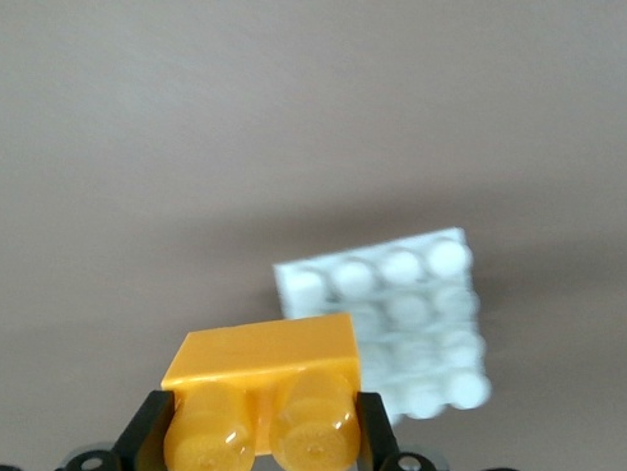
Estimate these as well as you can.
| width of the yellow block in scene (inches) | 2 |
| depth at the yellow block (inches) | 6 |
